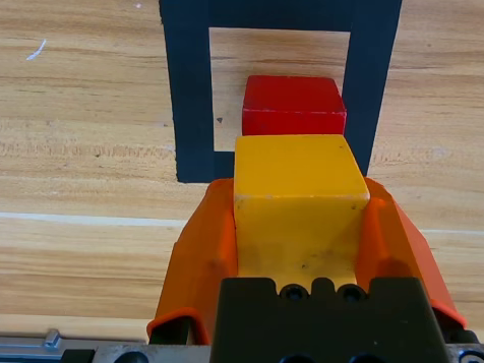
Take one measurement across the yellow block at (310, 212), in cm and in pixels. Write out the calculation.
Physical span ≈ 3.8 cm
Edge pixels: (234, 212), (361, 212)
Apparent span = 361 - 234 = 127 px
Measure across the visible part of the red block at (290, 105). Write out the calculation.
Physical span ≈ 4.0 cm
Edge pixels: (243, 105), (343, 105)
Apparent span = 343 - 243 = 100 px
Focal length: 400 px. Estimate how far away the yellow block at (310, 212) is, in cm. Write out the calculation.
Depth = focal length * physical span / apparent span = 400 * 3.8 / 127 = 12.0 cm
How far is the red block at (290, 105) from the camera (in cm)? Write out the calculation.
Depth = focal length * physical span / apparent span = 400 * 4.0 / 100 = 16.0 cm
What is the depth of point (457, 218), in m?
0.230
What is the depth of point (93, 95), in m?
0.191
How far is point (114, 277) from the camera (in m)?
0.257
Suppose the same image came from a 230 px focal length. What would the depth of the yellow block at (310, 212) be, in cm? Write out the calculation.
Depth = focal length * physical span / apparent span = 230 * 3.8 / 127 = 6.9 cm
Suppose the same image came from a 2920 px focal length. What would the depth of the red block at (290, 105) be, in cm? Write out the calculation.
Depth = focal length * physical span / apparent span = 2920 * 4.0 / 100 = 116.8 cm
